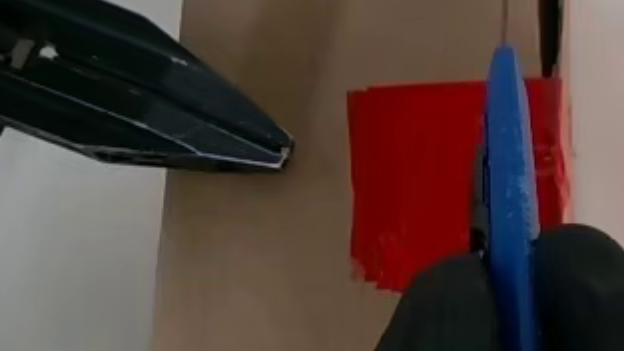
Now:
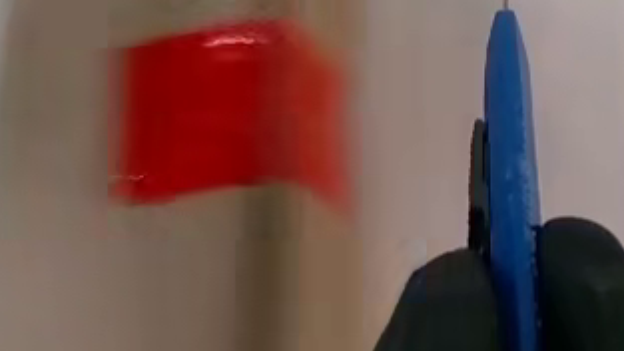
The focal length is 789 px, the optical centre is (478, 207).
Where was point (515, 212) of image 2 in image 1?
on the gripper
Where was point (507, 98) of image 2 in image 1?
on the gripper
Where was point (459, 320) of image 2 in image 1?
on the gripper
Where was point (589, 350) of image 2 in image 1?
on the gripper
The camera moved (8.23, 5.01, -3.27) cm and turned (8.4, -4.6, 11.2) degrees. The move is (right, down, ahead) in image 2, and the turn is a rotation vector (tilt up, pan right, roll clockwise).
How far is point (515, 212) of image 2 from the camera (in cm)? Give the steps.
In image 1: it moves with the camera, so can't triangulate
Depth ≈ 8.9 cm
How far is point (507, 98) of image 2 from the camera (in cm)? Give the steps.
In image 1: it moves with the camera, so can't triangulate
Depth ≈ 10.4 cm
